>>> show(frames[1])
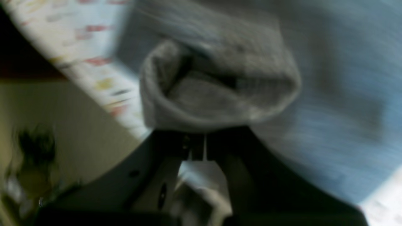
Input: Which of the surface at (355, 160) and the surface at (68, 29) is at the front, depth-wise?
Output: surface at (355, 160)
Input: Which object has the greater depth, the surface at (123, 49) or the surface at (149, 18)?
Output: surface at (123, 49)
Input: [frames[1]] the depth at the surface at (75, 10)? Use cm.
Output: 17.7
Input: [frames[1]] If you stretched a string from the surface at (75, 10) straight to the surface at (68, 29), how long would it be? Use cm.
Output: 2.2
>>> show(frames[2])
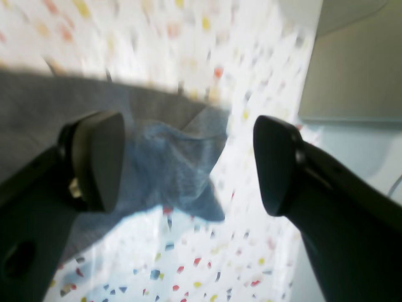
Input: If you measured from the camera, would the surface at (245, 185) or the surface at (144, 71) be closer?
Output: surface at (144, 71)
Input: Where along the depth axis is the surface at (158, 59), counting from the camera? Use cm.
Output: 24.9
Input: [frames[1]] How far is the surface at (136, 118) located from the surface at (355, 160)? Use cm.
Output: 18.7
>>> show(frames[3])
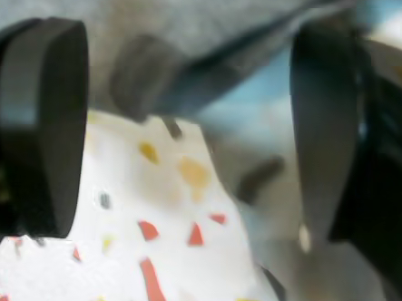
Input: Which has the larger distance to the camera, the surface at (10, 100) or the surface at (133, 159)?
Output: surface at (133, 159)
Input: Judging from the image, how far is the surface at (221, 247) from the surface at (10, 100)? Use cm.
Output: 9.9
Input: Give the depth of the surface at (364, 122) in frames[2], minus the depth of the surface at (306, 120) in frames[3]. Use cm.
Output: 13.1
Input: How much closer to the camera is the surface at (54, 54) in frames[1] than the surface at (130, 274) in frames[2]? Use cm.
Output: 8.2
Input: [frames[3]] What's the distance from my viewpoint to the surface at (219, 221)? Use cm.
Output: 16.0
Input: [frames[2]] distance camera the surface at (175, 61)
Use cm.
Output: 25.5
